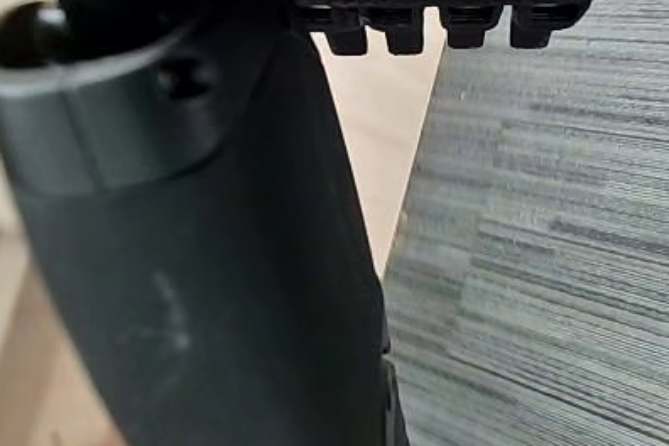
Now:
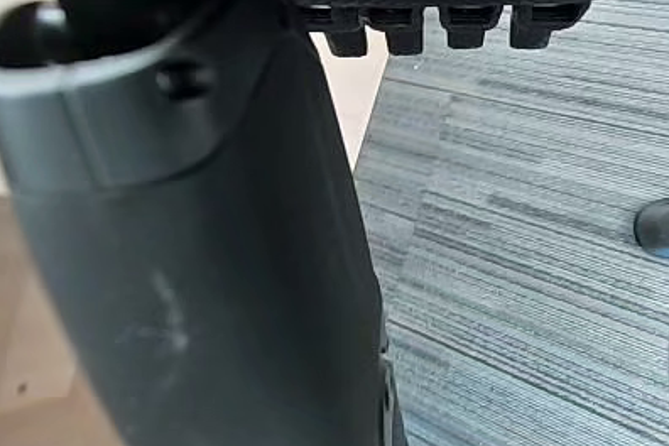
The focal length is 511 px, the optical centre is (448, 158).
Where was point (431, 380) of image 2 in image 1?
[498, 419]
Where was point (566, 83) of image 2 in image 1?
[625, 103]
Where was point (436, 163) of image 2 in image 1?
[491, 190]
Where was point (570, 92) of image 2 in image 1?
[629, 112]
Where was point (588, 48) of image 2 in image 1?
[644, 67]
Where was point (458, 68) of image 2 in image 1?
[508, 95]
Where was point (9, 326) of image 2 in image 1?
[50, 379]
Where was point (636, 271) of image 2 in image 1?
out of view
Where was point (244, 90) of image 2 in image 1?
on the gripper
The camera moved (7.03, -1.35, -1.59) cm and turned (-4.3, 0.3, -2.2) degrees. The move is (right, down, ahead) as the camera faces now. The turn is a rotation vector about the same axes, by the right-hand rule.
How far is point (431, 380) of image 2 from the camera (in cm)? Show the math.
Same point in image 1: (498, 419)
Lens distortion: small
Corrected for the turn = (498, 419) rotated by (4.3, -0.3, 2.2) degrees = (485, 374)
Shift in x = 485 − 431 = 54 px
Pixels from centre = 485 − 448 = 37 px
Depth = (focal length × move right − pixels from centre × move ahead) ÷ shift = (511 × 7.03 − 37 × (-1.59)) ÷ 54 = (3592.33 − (-58.83)) ÷ 54 = 3651.16 ÷ 54 = 67.6 cm
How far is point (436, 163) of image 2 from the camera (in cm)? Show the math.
Same point in image 1: (491, 190)
Lens distortion: small
Corrected for the turn = (491, 190) rotated by (4.3, -0.3, 2.2) degrees = (488, 153)
Shift in x = 488 − 436 = 52 px
Pixels from centre = 488 − 448 = 40 px
Depth = (focal length × move right − pixels from centre × move ahead) ÷ shift = (511 × 7.03 − 40 × (-1.59)) ÷ 52 = (3592.33 − (-63.6)) ÷ 52 = 3655.93 ÷ 52 = 70.3 cm
